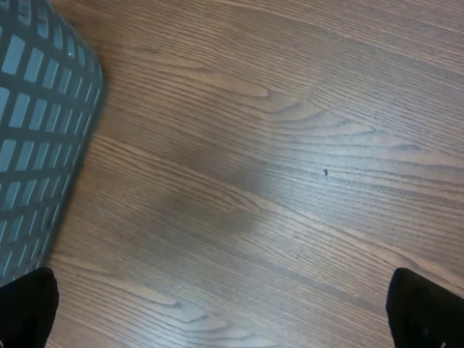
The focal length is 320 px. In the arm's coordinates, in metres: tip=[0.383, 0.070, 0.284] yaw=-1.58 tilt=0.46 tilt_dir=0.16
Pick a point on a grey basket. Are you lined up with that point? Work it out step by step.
Grey basket: pixel (6, 83)
Going straight down, the gripper lands at: (236, 201)
Error right in the image ≈ -0.158 m
Error up in the image ≈ 0.097 m
Image right, in the arm's axes = (cos(yaw), sin(yaw)) = (cos(-1.58), sin(-1.58)) = (-0.009, -1.000)
Image up, in the arm's axes = (-sin(yaw), cos(yaw)) = (1.000, -0.009)
Move = error right × image right + error up × image up = -0.158 × (-0.009, -1.000) + 0.097 × (1.000, -0.009) = (0.098, 0.157) m
New position = tip + move = (0.383, 0.070) + (0.098, 0.157) = (0.481, 0.227) m
Distance to move = √(0.098² + 0.157²) = 0.185 m
Lined up (within 0.02 m)? 0.185 ≥ 0.02, so no
